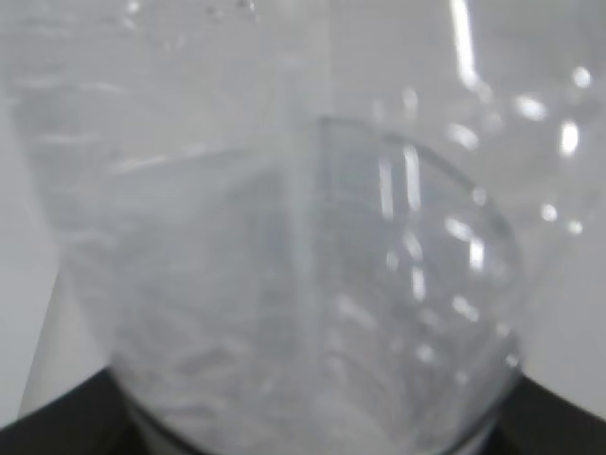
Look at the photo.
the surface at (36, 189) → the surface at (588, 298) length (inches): 18.5
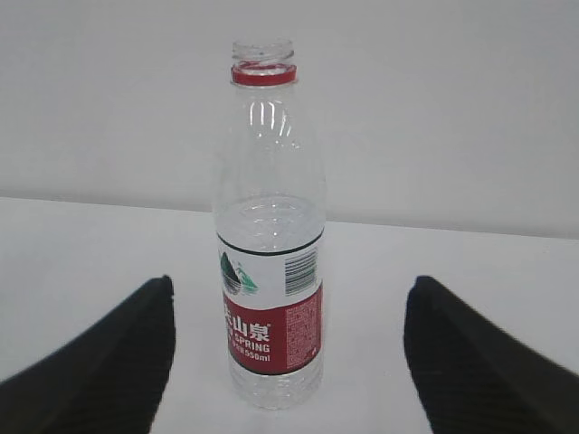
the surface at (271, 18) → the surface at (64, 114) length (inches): 10.4
